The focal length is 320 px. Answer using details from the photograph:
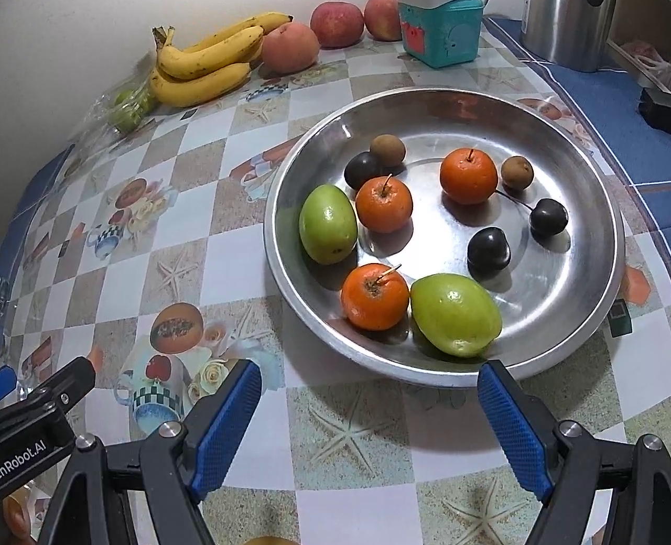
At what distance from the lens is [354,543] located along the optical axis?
0.421 ft

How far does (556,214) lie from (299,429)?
207 mm

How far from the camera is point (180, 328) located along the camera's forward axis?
0.707ft

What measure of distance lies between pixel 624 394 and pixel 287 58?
0.451 meters

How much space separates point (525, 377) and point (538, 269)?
85 mm

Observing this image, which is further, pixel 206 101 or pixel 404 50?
pixel 206 101

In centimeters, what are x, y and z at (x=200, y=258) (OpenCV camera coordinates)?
(-10.8, -1.2, 24.1)

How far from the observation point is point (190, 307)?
22.2 cm

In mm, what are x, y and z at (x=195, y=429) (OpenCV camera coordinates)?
(-38, 41, 73)

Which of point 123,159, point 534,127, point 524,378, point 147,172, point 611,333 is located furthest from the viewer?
point 123,159

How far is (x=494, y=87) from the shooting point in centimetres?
26.7

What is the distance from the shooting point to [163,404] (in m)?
0.189

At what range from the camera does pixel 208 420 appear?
7.7 centimetres

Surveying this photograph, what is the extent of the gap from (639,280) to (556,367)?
10.0cm

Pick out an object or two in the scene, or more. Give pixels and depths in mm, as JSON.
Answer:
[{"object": "steel dish", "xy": [568, 337], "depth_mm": 125}]

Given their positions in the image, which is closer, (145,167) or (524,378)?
(524,378)

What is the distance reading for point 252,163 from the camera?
0.275 meters

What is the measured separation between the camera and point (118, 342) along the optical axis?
22.3 cm
